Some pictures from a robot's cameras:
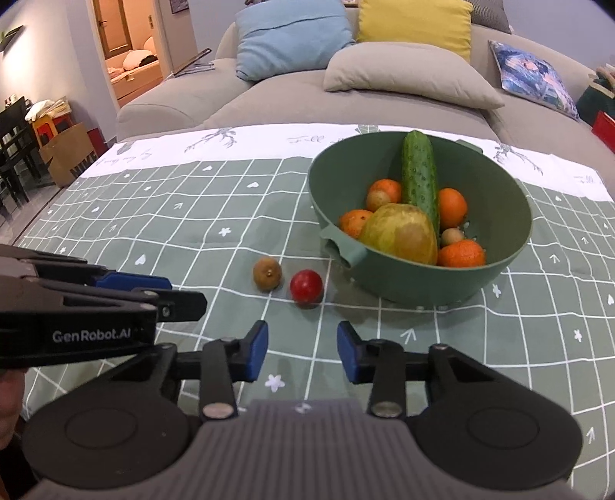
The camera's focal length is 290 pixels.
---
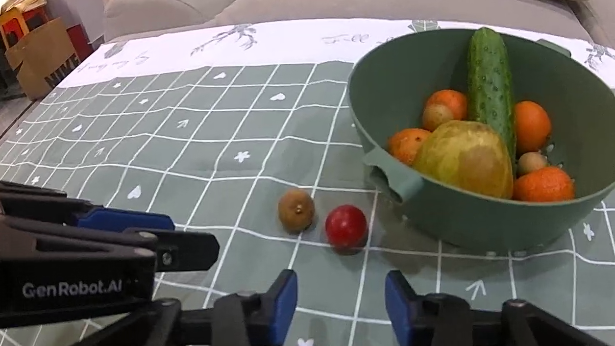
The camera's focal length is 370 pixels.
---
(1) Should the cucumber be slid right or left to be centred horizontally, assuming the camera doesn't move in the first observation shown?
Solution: left
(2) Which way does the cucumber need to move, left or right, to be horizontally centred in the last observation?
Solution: left
